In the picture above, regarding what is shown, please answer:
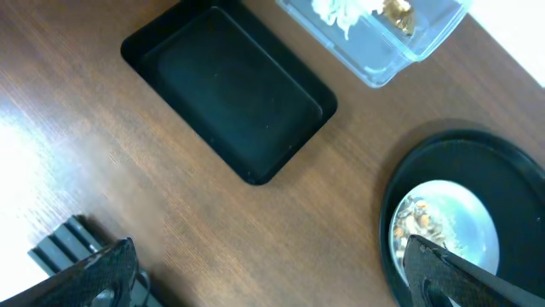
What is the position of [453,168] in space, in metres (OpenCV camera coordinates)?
(0.310, 0.026, 0.472)

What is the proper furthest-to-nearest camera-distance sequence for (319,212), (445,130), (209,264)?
(445,130) > (319,212) > (209,264)

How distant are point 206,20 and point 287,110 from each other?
193mm

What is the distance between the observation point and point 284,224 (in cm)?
40.2

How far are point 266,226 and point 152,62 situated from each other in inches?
11.55

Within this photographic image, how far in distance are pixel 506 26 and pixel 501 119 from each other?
0.187 meters

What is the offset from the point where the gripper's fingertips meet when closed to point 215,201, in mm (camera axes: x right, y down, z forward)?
(-80, 34, 294)

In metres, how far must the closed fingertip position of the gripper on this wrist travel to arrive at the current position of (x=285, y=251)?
0.318

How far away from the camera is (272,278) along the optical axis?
0.384 meters

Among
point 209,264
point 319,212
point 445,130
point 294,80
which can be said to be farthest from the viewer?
point 445,130

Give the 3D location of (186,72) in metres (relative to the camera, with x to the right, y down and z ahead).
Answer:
(-0.132, -0.123, 0.416)

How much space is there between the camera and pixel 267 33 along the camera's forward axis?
0.447 meters

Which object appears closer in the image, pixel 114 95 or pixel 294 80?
pixel 114 95

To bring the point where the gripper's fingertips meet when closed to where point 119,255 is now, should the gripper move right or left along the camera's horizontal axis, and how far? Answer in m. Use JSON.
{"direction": "left", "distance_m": 0.046}

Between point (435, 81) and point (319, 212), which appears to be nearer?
point (319, 212)

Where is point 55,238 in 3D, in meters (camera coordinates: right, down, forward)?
(-0.269, 0.105, 0.338)

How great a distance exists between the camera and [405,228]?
41.8 cm

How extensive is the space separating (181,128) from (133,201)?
119 mm

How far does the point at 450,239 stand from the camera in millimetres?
435

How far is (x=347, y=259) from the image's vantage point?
0.409 meters

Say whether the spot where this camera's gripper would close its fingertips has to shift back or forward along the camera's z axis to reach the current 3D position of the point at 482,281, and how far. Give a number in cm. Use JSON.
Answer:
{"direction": "back", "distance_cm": 3.2}

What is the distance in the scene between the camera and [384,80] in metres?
0.471

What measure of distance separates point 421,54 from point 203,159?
0.333 meters

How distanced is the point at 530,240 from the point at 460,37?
392mm

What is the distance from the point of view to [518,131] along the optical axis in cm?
52.2

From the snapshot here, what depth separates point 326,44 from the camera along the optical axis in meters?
0.472

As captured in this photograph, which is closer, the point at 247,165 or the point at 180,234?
the point at 180,234
